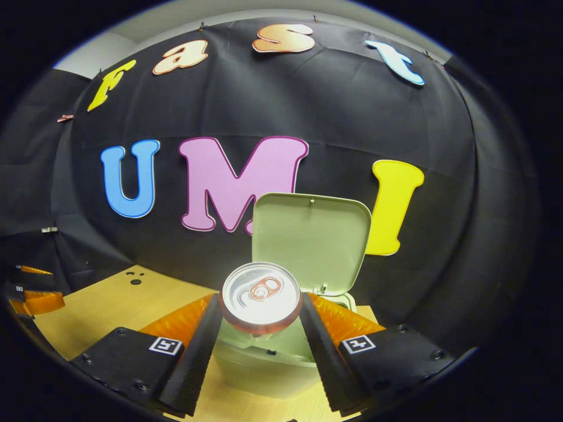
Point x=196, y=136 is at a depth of 44.9 centimeters.
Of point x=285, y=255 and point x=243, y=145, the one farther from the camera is point x=243, y=145.
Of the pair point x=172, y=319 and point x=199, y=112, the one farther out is point x=199, y=112.
